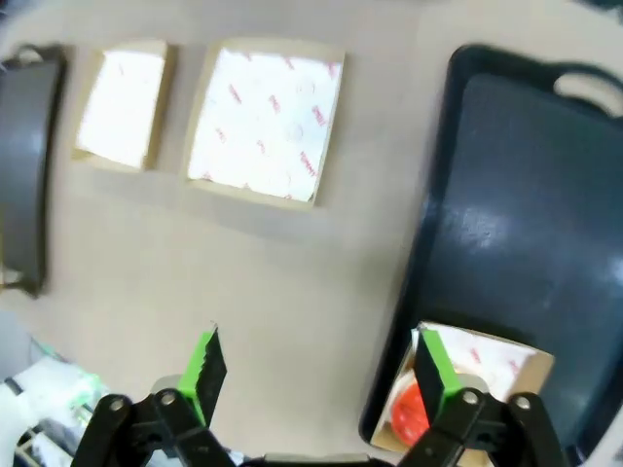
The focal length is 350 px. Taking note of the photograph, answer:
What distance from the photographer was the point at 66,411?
1.913 feet

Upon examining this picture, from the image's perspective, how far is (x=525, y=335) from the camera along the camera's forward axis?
0.283m

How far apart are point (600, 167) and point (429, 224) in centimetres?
18.0

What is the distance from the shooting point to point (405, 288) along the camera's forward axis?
281 millimetres

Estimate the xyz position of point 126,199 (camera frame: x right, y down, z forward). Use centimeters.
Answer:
(-21.9, -4.9, 37.3)

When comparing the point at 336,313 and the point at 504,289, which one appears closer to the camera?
the point at 504,289

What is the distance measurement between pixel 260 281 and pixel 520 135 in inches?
10.97

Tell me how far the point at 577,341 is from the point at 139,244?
485mm

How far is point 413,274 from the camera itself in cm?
28.2

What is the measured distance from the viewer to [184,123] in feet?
1.114

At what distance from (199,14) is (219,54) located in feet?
0.220

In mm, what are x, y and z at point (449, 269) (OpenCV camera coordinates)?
(119, 24, 293)

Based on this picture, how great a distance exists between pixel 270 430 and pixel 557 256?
36.0cm

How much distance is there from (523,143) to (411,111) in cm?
10.3

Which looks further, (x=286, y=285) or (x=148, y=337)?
(x=148, y=337)

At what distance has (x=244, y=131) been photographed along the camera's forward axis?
1.059ft

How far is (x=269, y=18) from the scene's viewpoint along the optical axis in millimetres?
300

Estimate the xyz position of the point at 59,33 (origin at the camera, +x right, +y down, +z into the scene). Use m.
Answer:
(-0.391, -0.322, 0.375)

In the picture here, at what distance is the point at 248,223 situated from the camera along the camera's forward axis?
0.338 m

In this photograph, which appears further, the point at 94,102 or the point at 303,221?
the point at 94,102

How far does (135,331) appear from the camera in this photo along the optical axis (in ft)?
1.316
